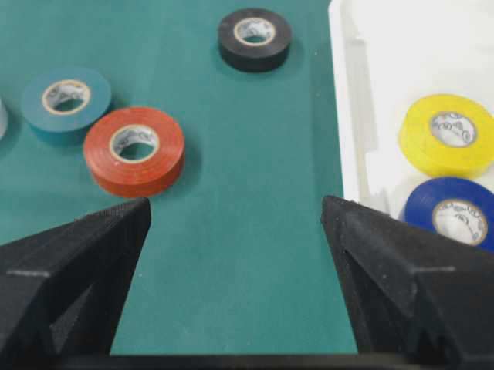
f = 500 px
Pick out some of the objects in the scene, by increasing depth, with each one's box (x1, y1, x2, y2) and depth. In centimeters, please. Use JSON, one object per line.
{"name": "blue tape roll", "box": [401, 177, 494, 251], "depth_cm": 35.0}
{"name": "red tape roll", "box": [83, 107, 184, 197], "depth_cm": 35.5}
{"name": "yellow tape roll", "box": [399, 95, 494, 178], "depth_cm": 39.7}
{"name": "blue tape roll", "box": [21, 67, 111, 144], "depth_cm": 40.8}
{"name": "white plastic tray", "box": [329, 0, 494, 217], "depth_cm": 45.2}
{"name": "black tape roll", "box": [218, 8, 292, 72], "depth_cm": 45.4}

